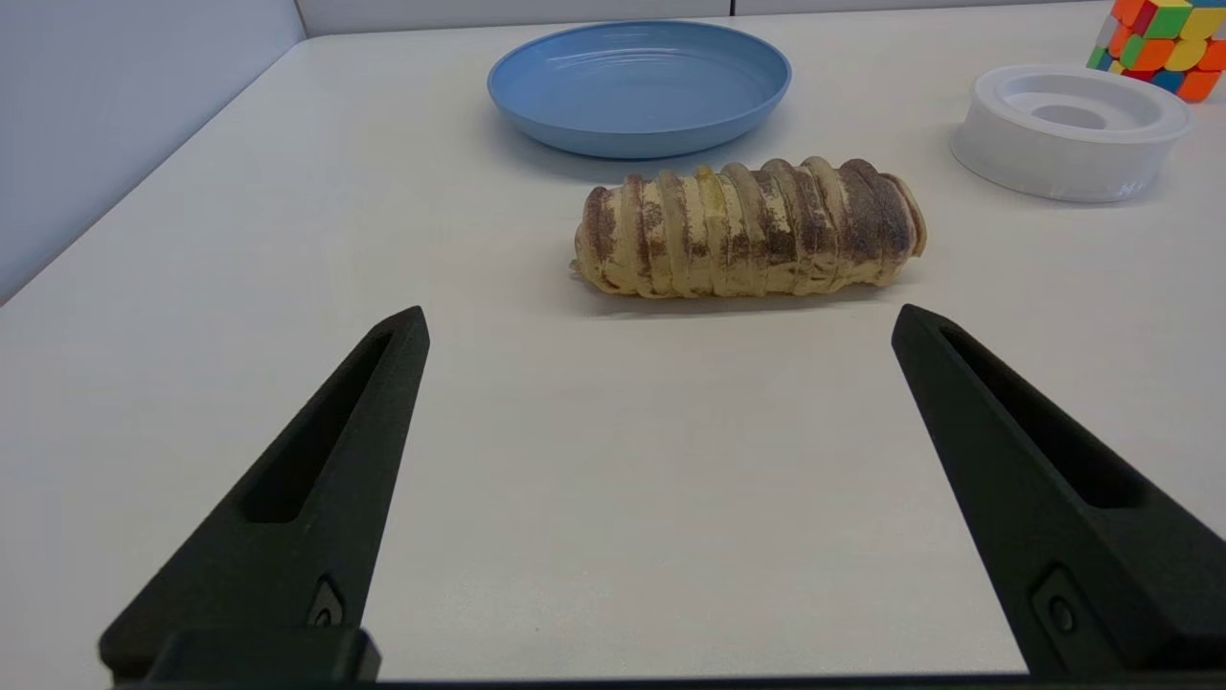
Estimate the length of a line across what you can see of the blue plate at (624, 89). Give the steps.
True size ≈ 19.5 cm
Edge pixels: (488, 90), (785, 90)
Size in pixels = 785 - 488 = 297 px
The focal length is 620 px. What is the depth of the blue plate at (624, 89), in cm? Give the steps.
Depth = focal length · true size / size in pixels = 620 · 19.5 / 297 = 40.7 cm
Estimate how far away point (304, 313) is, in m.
0.28
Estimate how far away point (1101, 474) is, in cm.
7.8
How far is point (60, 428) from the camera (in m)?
0.23
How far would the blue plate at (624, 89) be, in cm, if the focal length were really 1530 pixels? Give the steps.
Depth = focal length · true size / size in pixels = 1530 · 19.5 / 297 = 100.5 cm
